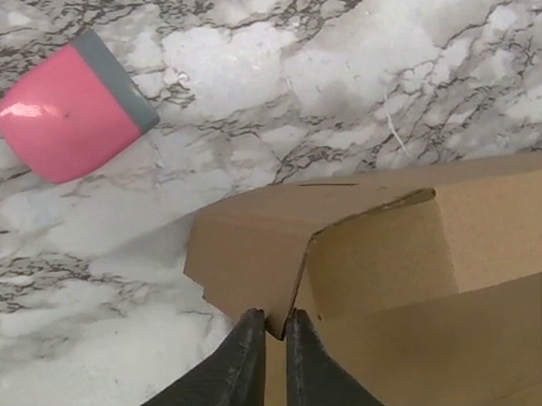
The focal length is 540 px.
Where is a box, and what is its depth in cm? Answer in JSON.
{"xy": [423, 257], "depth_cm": 14.7}
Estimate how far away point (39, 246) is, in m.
0.225
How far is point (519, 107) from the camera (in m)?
0.334
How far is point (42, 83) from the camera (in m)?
0.198
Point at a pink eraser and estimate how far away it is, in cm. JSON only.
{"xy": [72, 114], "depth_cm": 20.4}
